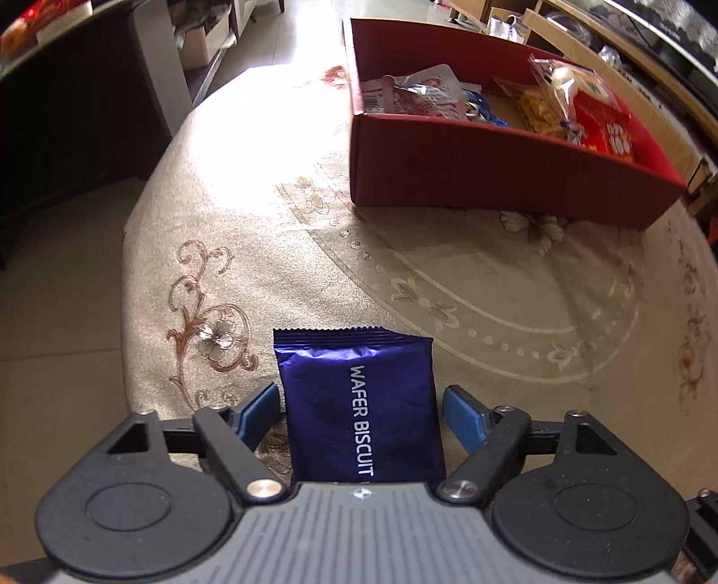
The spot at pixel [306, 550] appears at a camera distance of 43 millimetres.
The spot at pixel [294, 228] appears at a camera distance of 192 millimetres.
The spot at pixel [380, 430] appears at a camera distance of 137 millimetres.
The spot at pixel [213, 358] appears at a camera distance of 159 millimetres.
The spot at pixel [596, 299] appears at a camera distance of 189 millimetres.
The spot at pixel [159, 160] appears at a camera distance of 390 millimetres.
